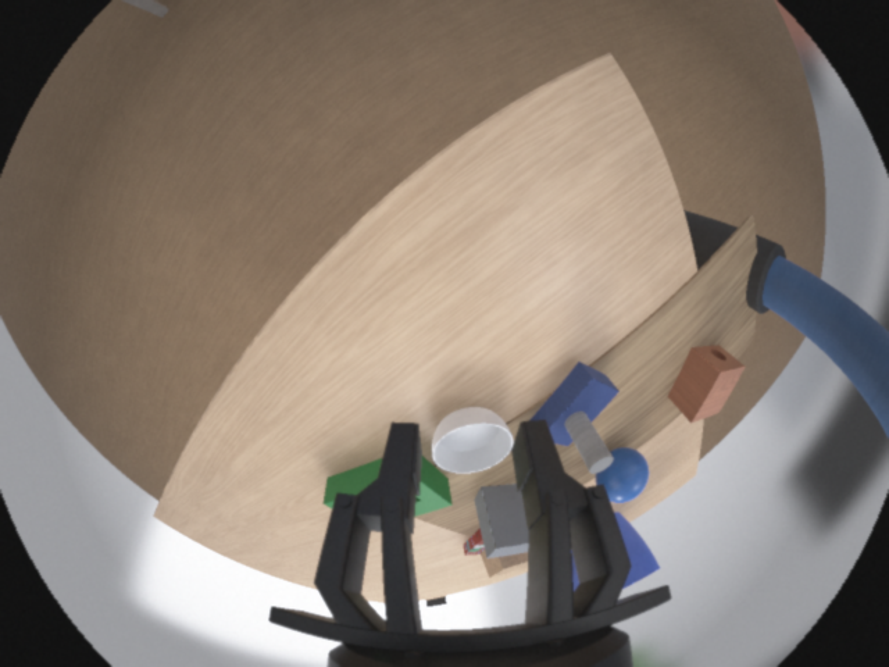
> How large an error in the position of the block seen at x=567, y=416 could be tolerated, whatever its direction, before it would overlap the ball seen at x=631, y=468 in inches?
3.4
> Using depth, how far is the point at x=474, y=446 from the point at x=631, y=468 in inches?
7.0
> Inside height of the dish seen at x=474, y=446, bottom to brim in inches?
0.8
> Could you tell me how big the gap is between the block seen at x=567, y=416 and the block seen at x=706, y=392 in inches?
4.6
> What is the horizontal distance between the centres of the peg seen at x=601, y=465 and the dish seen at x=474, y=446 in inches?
3.4
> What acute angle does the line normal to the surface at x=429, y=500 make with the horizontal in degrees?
89
